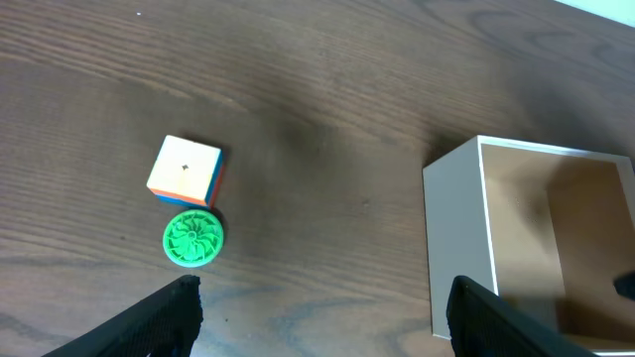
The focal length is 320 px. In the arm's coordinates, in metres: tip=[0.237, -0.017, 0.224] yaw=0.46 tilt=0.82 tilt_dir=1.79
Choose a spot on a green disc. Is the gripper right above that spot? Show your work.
Green disc: at (192, 234)
Going straight down, the gripper lands at: (260, 289)
Error right in the picture: about -0.064 m
Error up in the picture: about 0.047 m
Picture right, in the arm's axes = (cos(yaw), sin(yaw)) = (cos(0.46), sin(0.46)) = (0.896, 0.444)
Picture up, in the arm's axes = (-sin(yaw), cos(yaw)) = (-0.444, 0.896)
Move = error right * picture right + error up * picture up = -0.064 * (0.896, 0.444) + 0.047 * (-0.444, 0.896) = (-0.078, 0.014) m
New position = tip + move = (0.237, -0.017) + (-0.078, 0.014) = (0.159, -0.003) m
Distance to move = sqrt((-0.078)^2 + 0.014^2) = 0.079 m
Lined up (within 0.02 m)? 0.079 >= 0.02, so no
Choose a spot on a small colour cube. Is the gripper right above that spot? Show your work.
Small colour cube: at (184, 179)
Going straight down, the gripper lands at: (260, 289)
Error right in the picture: about -0.074 m
Error up in the picture: about 0.090 m
Picture right, in the arm's axes = (cos(yaw), sin(yaw)) = (cos(0.46), sin(0.46)) = (0.896, 0.444)
Picture up, in the arm's axes = (-sin(yaw), cos(yaw)) = (-0.444, 0.896)
Move = error right * picture right + error up * picture up = -0.074 * (0.896, 0.444) + 0.090 * (-0.444, 0.896) = (-0.106, 0.048) m
New position = tip + move = (0.237, -0.017) + (-0.106, 0.048) = (0.131, 0.031) m
Distance to move = sqrt((-0.106)^2 + 0.048^2) = 0.116 m
Lined up (within 0.02 m)? 0.116 >= 0.02, so no
